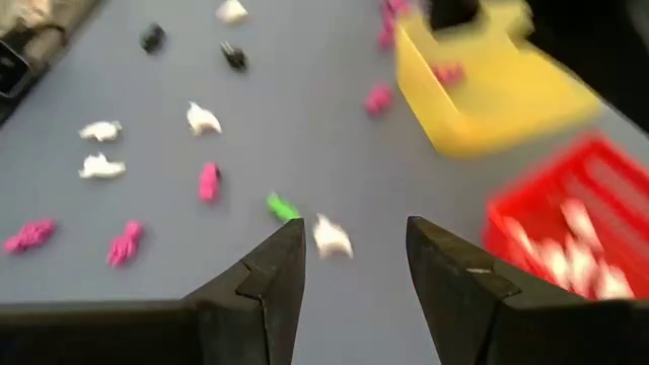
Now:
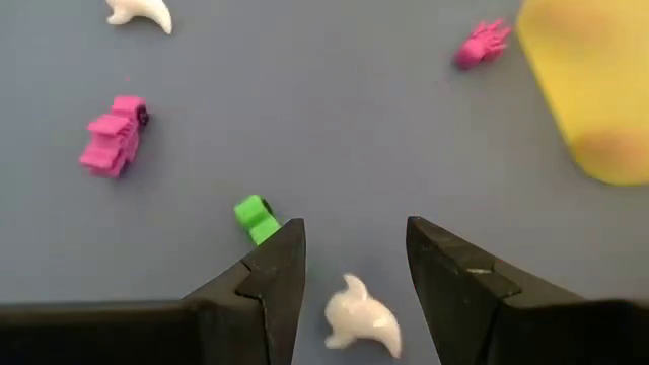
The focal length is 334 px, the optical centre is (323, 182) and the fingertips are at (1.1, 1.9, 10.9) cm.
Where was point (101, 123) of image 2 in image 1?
[204, 177]
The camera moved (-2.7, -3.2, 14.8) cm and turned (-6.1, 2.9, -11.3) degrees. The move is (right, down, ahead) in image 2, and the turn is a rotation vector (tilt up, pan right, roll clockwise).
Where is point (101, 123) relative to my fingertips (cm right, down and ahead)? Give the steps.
Match in image 1: (204, 177)
Lens distortion: small
With the camera's turn undone = (204, 177) rotated by (6.1, -2.9, 11.3) degrees = (190, 115)
Parallax in x = 190 - 101 = 89 px
Pixels from centre = 190 - 323 = -133 px
Depth = (focal length * move right - pixels from centre * move ahead) / parallax = (334 * (-2.7) - (-133) * 14.8) / 89 = (-901.8 - (-1968.4)) / 89 = 1066.6 / 89 = 12.0 cm
Right of the camera = (x - centre x) * depth / focal length = (101 - 323) * 12.0 / 334 = -8.0 cm
Down from the camera = (y - centre y) * depth / focal length = (123 - 182) * 12.0 / 334 = -2.1 cm
From the fingertips = (right, down, depth) - fingertips = (-8.0, -2.1, 12.0) - (1.1, 1.9, 10.9) = (-9.1, -4.0, 1.1) cm
Is that point where the fingertips would close? no
